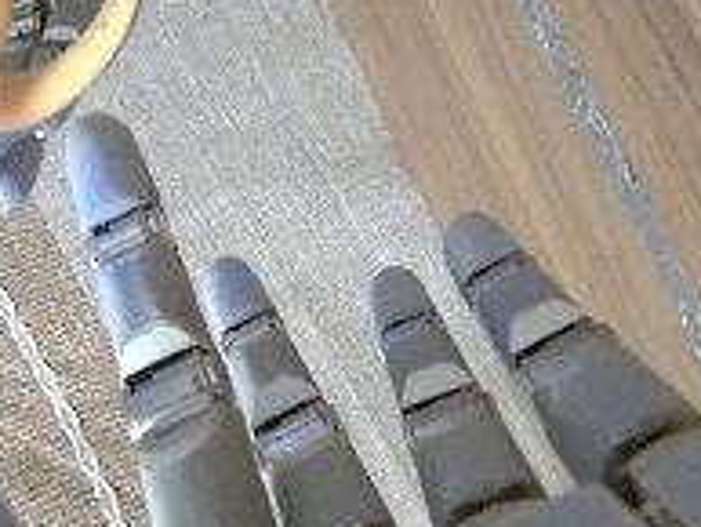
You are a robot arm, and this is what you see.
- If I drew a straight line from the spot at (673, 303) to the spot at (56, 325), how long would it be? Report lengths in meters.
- 0.399 metres
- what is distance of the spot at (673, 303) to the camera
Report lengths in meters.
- 0.322 metres
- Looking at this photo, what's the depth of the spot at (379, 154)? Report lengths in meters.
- 0.589 metres
